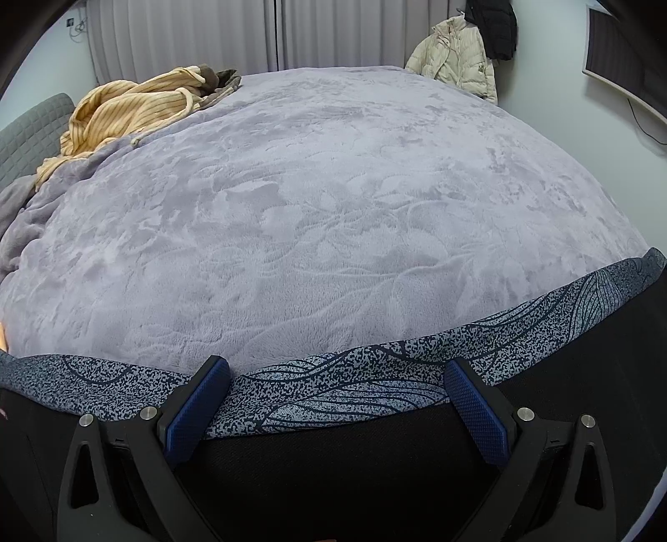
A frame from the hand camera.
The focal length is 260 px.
Operator: How far does pixel (439, 495) lie from the point of view of this shot (centimeters)? Round it.
Robot: Roughly 6 cm.
Operator: Could you estimate how far pixel (387, 230) is from the camera (centimeters)? Round it.
Robot: Roughly 15 cm.
Operator: From the camera, how far is pixel (523, 377) (centimeters)? Round it.
Robot: Roughly 9 cm.
Operator: Find the distance between pixel (177, 355) and the camera. (in centimeters) Round it.
Robot: Roughly 11 cm.
